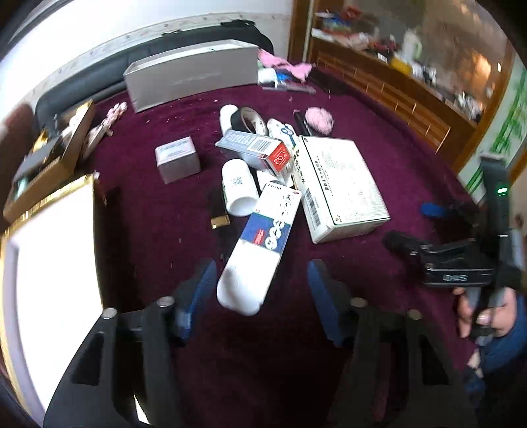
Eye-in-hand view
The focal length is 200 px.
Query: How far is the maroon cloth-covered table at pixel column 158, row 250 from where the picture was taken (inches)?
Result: It's roughly 7.1 in from the lens.
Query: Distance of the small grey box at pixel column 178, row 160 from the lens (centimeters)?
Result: Roughly 20.9 cm from the viewpoint.
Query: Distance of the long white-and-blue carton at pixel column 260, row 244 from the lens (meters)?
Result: Maybe 0.154 m.
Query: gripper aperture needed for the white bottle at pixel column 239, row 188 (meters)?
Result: 0.034 m wide.
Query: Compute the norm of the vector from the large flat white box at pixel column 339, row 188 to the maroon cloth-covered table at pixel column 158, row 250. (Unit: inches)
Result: Looks like 7.2 in.
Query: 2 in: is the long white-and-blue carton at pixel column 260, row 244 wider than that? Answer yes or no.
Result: No.
